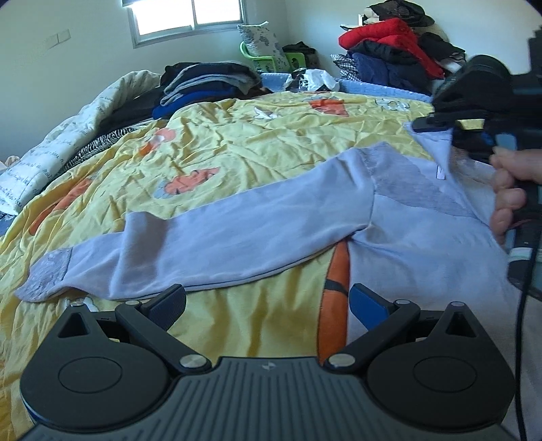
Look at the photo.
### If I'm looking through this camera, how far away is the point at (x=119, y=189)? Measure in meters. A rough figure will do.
0.33 m.

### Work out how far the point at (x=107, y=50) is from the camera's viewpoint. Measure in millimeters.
1249 mm.

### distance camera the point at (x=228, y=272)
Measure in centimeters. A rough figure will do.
21 cm.

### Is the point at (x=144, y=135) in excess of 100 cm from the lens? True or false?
False.

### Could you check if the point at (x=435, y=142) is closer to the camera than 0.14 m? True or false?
False.

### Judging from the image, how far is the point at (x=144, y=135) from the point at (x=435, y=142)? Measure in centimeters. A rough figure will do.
65 cm.

